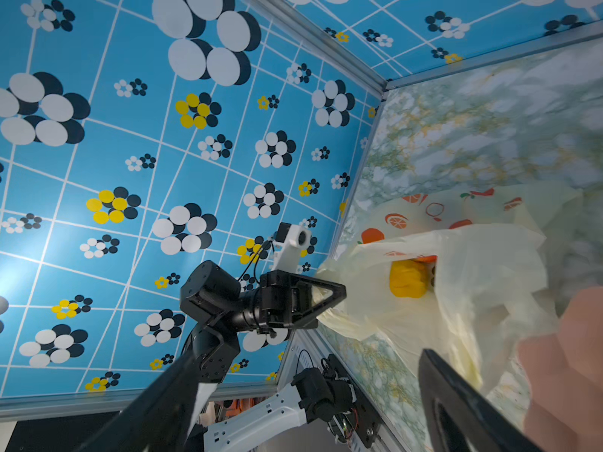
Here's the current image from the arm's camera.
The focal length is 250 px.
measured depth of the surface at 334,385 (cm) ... 59.6
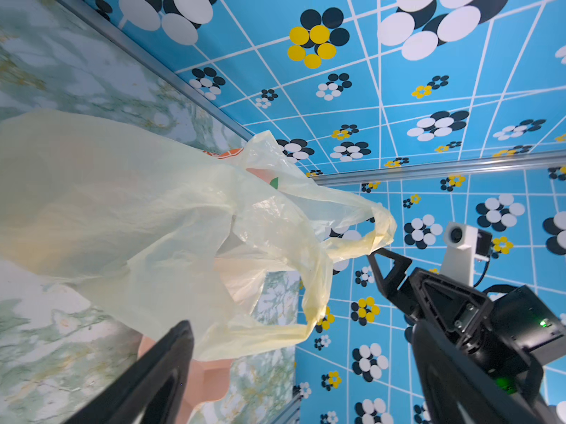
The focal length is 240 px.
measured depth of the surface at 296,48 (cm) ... 40.3
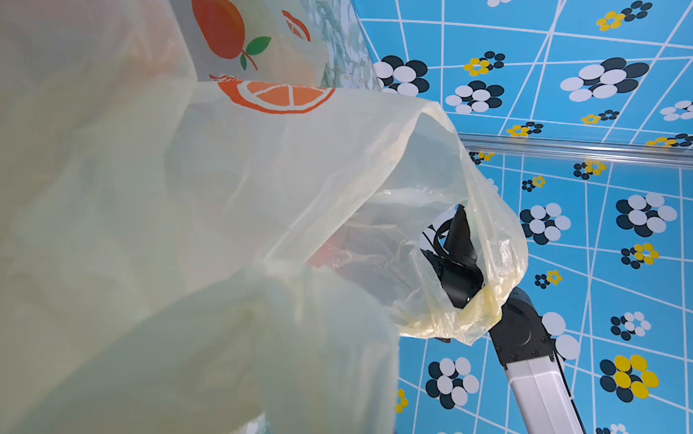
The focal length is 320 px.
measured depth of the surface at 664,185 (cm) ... 75.5
